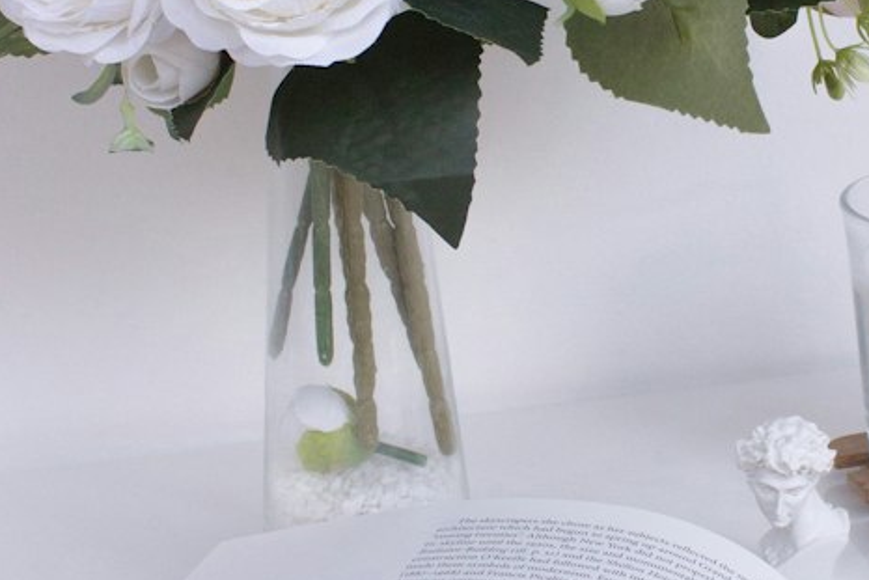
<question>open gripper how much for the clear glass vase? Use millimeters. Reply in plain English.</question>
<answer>About 53 mm across.</answer>
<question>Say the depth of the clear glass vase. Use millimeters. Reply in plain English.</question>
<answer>The depth is 666 mm.</answer>
